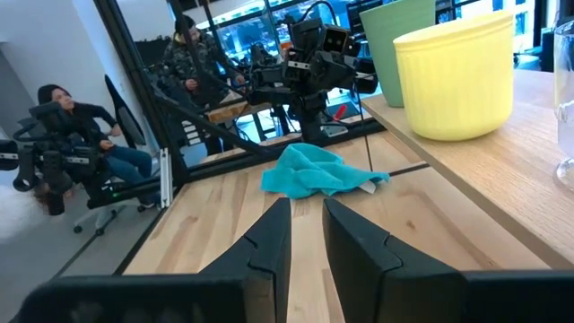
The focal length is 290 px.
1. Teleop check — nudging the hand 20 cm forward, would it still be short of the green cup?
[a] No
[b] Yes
[b] Yes
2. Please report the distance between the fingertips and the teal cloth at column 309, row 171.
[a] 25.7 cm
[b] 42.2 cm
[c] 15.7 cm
[b] 42.2 cm
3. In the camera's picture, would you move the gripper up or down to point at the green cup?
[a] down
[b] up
[b] up
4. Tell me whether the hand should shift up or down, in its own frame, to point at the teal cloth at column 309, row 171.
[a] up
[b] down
[b] down
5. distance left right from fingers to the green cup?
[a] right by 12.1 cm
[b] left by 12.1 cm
[a] right by 12.1 cm
